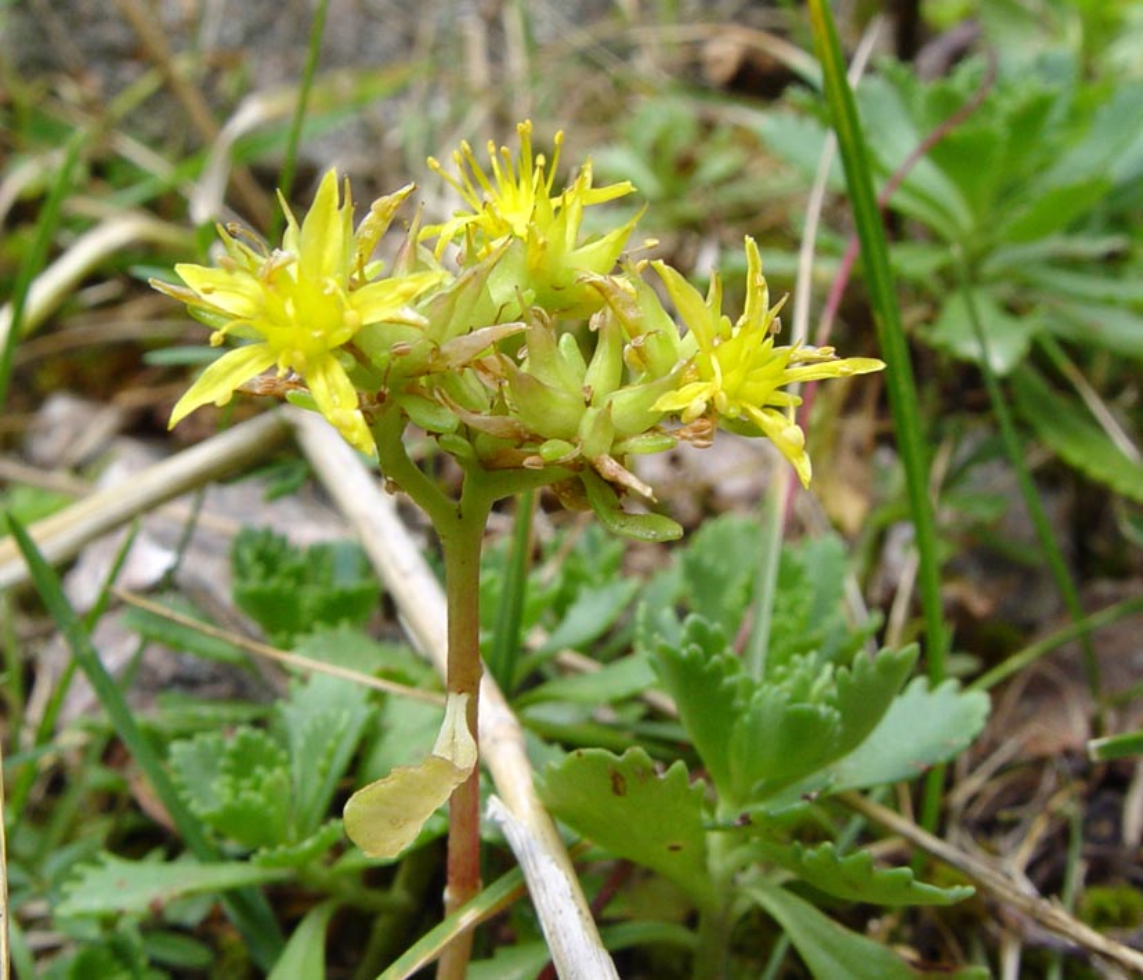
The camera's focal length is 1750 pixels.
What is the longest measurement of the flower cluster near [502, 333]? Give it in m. About 0.042 m, I think.
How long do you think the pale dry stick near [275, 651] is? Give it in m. It measures roughly 0.027 m.
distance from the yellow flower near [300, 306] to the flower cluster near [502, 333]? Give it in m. 0.011 m
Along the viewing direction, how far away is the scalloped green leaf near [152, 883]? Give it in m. Estimated at 0.123 m.
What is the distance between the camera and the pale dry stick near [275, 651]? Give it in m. 0.135 m or so.
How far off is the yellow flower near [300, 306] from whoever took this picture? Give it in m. It's about 0.099 m away.
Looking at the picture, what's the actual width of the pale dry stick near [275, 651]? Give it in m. About 0.001 m.
